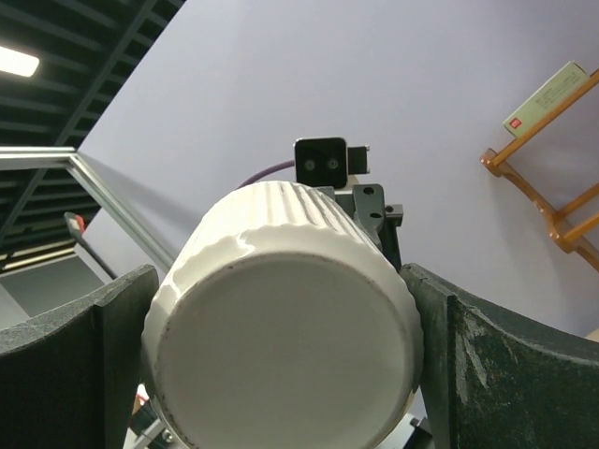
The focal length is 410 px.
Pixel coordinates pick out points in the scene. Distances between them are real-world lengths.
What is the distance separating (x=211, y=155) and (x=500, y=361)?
795mm

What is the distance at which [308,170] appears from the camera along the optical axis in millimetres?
327

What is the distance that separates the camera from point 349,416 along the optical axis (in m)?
0.12

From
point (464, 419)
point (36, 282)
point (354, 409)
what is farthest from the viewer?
point (36, 282)

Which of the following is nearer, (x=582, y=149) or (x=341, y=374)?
(x=341, y=374)

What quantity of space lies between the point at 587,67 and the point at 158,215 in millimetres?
818

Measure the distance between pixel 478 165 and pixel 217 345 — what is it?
677 millimetres

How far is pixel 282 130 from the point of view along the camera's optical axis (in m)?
0.78

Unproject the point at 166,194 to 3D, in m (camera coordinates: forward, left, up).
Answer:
(0.874, 0.290, 0.066)

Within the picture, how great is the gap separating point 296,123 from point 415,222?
283 mm

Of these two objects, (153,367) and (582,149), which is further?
(582,149)

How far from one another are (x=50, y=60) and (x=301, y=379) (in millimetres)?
2878

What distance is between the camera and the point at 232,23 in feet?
2.51

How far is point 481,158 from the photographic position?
24.58 inches

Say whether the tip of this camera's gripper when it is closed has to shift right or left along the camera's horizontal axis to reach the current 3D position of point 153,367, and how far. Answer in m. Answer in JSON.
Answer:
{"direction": "left", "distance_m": 0.032}

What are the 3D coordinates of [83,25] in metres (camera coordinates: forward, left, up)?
(2.356, 1.280, 1.180)

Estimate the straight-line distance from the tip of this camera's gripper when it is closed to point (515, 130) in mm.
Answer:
574

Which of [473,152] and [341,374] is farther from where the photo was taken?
[473,152]

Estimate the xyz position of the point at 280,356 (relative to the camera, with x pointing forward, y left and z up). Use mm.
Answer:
(115, 6, -38)

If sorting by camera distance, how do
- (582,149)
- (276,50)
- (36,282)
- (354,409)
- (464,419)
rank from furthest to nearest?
(36,282) > (276,50) > (582,149) > (354,409) > (464,419)

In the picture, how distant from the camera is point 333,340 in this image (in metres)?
0.12

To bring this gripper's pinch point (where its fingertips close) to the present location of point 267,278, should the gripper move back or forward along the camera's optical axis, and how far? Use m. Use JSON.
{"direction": "back", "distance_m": 0.039}

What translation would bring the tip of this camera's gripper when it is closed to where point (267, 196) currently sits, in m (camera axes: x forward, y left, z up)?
(0.006, 0.005, 0.028)

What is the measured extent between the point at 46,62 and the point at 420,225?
2.56 m

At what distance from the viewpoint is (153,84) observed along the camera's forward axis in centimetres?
83.7

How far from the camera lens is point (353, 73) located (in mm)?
721

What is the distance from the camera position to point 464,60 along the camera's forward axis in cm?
66.9
